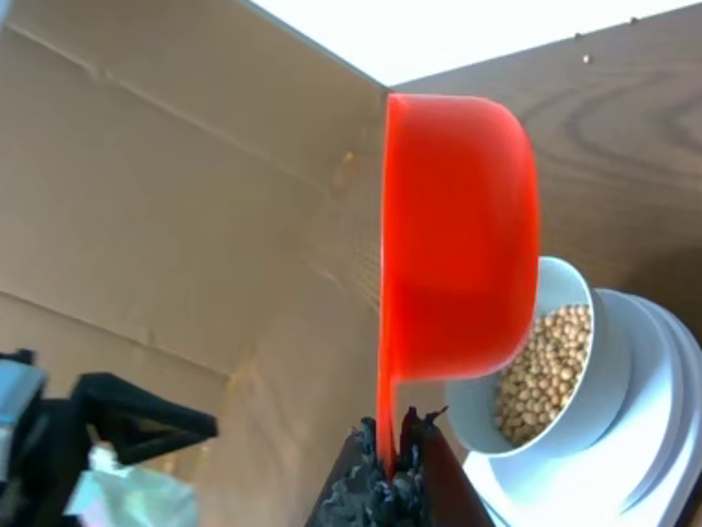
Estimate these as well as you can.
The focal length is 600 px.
(1) What is the depth value of point (349, 0)?
[a] 80.5 centimetres
[b] 123.1 centimetres
[c] 52.7 centimetres
[d] 188.2 centimetres
Solution: a
(2) What's the distance to point (43, 177) from the camera position?
[a] 96.4 centimetres
[b] 208.0 centimetres
[c] 448.7 centimetres
Solution: a
(3) distance point (295, 152) and point (349, 0)
[a] 16.0 centimetres
[b] 7.8 centimetres
[c] 32.8 centimetres
[d] 67.1 centimetres
Solution: c
(4) Work out how much farther point (67, 273) lies from the camera than point (610, 67) does.
[a] 48.1 centimetres
[b] 27.0 centimetres
[c] 152.2 centimetres
[d] 85.6 centimetres
Solution: a
(5) So how far away from us is point (295, 152) in this picture?
[a] 107.8 centimetres
[b] 209.3 centimetres
Solution: a
